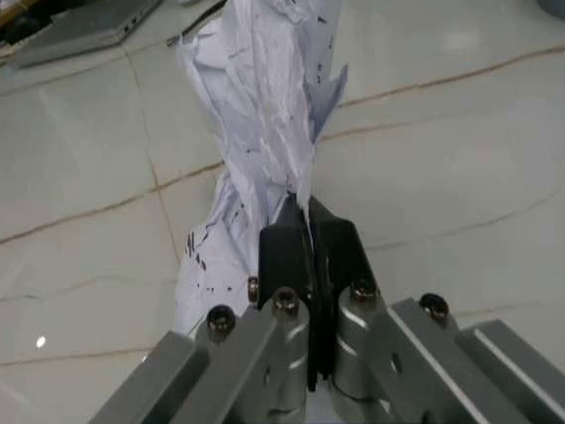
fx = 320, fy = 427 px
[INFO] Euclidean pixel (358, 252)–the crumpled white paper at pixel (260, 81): 7 centimeters.
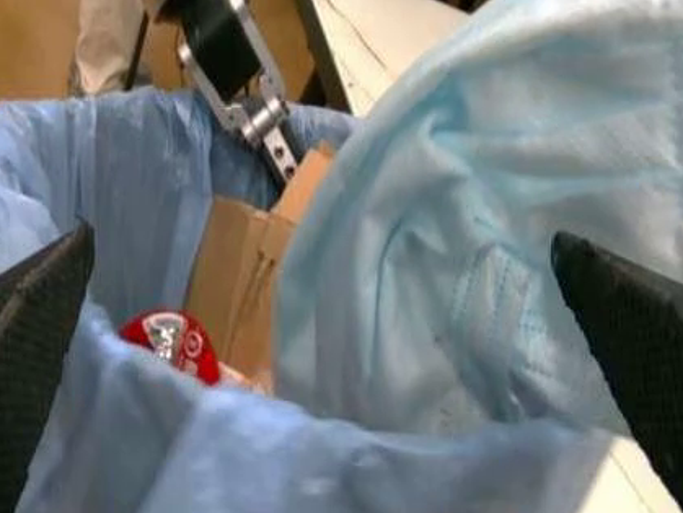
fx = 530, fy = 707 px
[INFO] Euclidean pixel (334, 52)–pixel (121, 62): 108 centimeters.
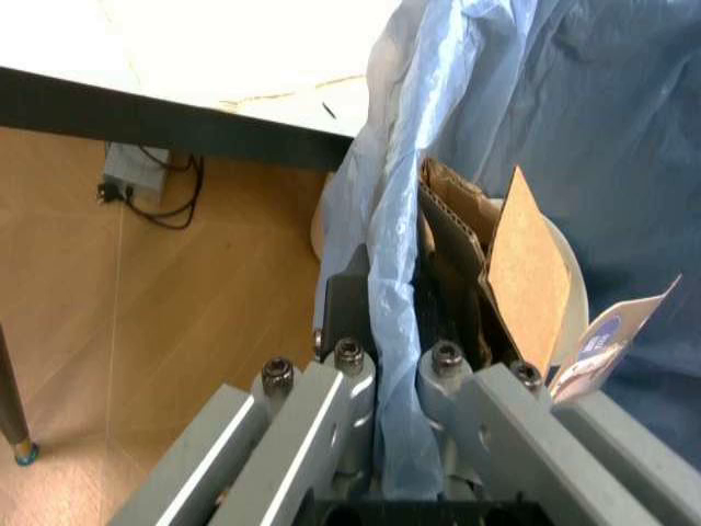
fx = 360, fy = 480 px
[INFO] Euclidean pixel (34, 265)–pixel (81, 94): 85 centimeters.
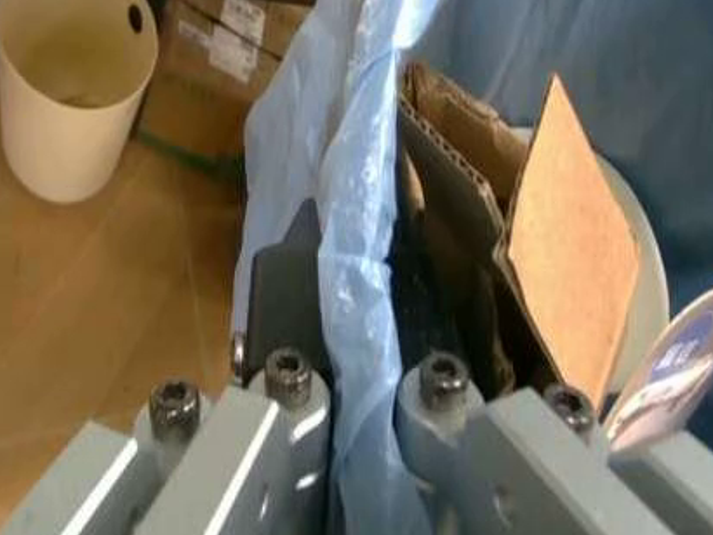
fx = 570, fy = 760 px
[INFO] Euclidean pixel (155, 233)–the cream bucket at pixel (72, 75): 25 centimeters.
